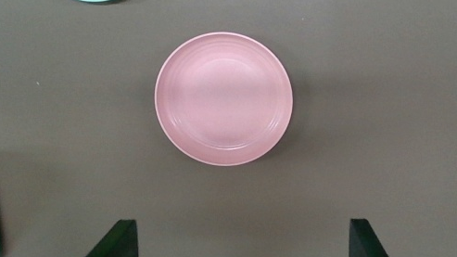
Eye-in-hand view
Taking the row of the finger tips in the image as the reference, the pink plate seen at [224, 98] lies above it.
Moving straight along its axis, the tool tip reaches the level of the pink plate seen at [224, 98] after 379 millimeters.
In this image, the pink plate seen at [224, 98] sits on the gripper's left.
